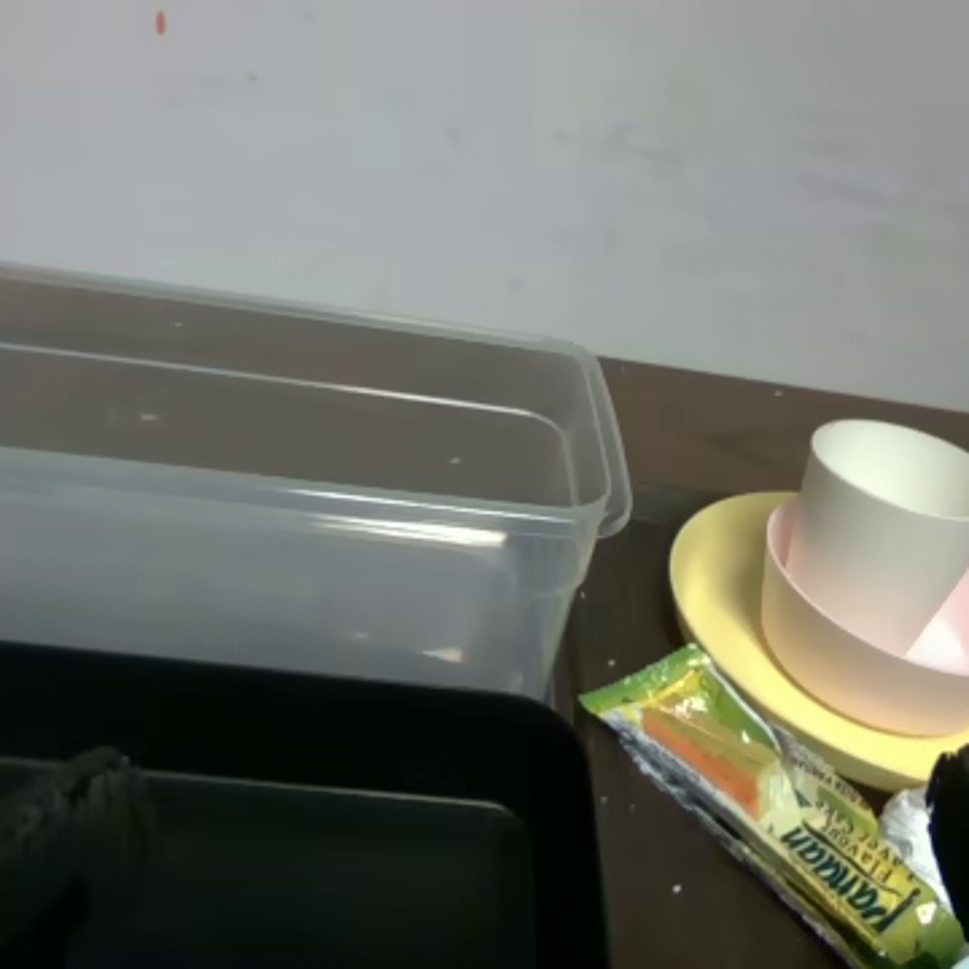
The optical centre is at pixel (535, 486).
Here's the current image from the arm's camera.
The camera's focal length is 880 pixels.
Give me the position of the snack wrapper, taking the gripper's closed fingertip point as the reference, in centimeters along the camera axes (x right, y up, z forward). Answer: [7.8, -7.1, 20.6]
